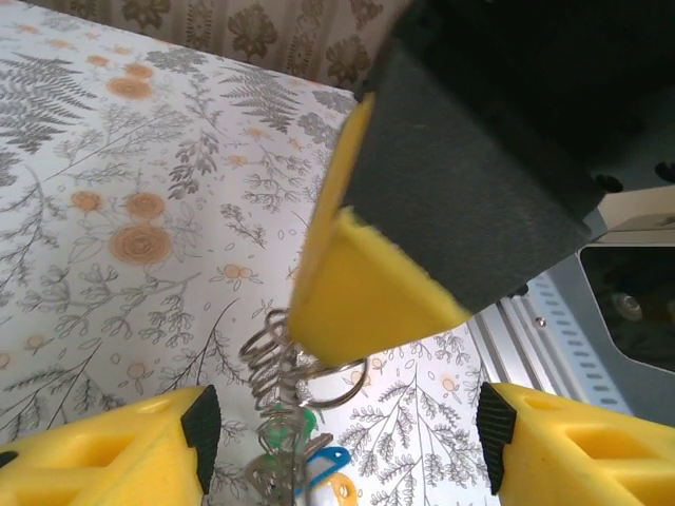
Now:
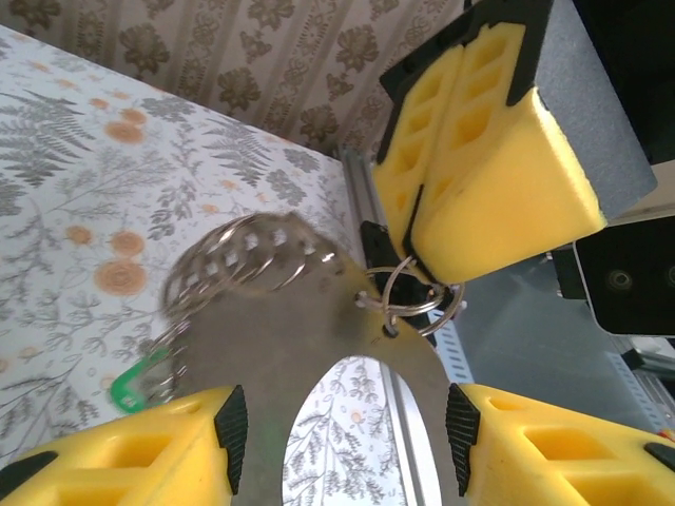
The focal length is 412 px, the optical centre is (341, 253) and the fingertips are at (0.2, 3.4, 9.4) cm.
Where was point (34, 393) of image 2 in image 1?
[46, 391]
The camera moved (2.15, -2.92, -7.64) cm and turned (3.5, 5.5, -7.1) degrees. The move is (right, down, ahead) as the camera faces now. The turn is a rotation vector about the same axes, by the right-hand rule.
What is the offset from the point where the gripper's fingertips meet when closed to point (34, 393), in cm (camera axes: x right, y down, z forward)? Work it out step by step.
Match in image 1: (46, 391)
Lens distortion: small
Without the rotation = (46, 391) rotated by (-3.5, -5.5, 7.1) degrees = (-44, 388)
Parallax in x = -44 - 34 = -78 px
Pixels from centre = -44 - 341 = -385 px
Depth = (focal length * move right - pixels from centre * move ahead) / parallax = (412 * 2.15 - (-385) * (-7.64)) / (-78) = (885.8 - 2941.4) / (-78) = -2055.6 / (-78) = 26.4 cm
Right of the camera ≈ -20.0 cm
Down from the camera ≈ 9.1 cm
From the fingertips = (right, down, depth) - fingertips = (-20.0, 9.1, 26.4) - (0.2, 3.4, 9.4) = (-20.2, 5.7, 17.0) cm
If I closed now, would that point be between the fingertips? no
